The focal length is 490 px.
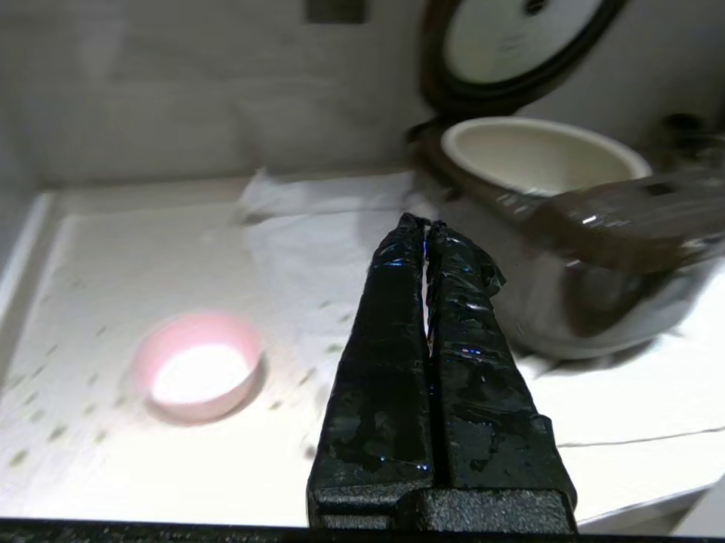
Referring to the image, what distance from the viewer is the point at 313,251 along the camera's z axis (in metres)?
0.669

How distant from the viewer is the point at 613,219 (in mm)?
428

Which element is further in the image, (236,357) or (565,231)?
(236,357)

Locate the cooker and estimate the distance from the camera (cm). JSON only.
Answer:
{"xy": [591, 233], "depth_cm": 41.6}

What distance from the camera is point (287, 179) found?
0.776 meters

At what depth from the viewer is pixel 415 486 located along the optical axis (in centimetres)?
6.8

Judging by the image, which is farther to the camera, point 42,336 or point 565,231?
point 42,336

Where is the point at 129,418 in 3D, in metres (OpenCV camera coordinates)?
(-0.212, 0.134, 0.454)

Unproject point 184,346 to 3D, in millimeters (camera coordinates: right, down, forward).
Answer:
(-182, 77, 510)

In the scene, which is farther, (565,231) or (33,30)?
(33,30)

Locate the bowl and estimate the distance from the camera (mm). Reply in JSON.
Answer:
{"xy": [197, 366], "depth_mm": 502}

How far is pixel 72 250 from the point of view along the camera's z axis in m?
0.647

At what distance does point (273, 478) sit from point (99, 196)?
51.2cm

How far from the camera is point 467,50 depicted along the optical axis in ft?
1.868

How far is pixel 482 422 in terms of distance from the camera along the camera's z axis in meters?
0.077

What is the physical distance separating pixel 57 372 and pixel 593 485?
513mm

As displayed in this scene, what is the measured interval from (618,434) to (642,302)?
13.2 cm

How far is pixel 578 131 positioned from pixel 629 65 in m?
0.316

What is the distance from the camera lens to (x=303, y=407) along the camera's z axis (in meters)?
0.479
